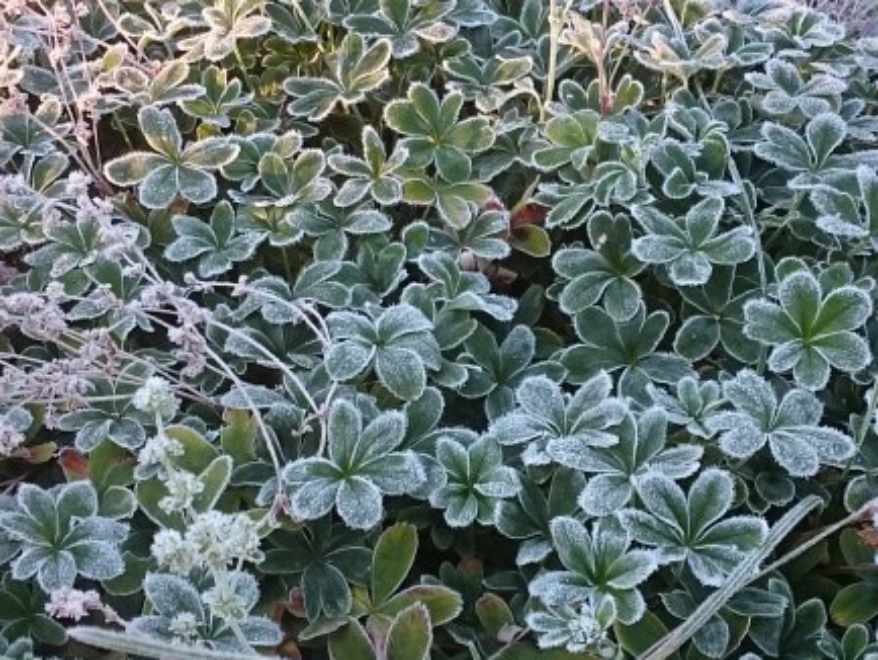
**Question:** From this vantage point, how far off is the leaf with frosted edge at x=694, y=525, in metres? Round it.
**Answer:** 0.48 m.

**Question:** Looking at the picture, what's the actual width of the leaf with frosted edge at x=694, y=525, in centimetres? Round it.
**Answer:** 4 cm.

